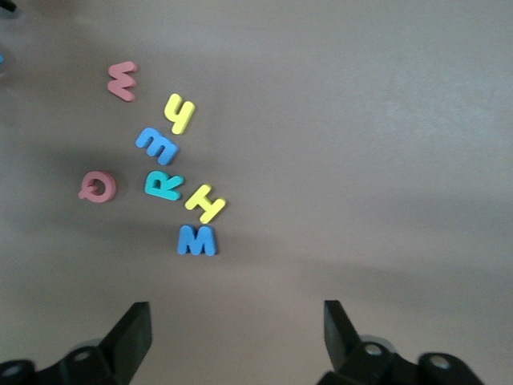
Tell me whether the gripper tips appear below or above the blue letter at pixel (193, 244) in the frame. Below.
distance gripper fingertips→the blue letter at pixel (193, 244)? About 16.1 centimeters.
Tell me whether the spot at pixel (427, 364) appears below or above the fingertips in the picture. Below.
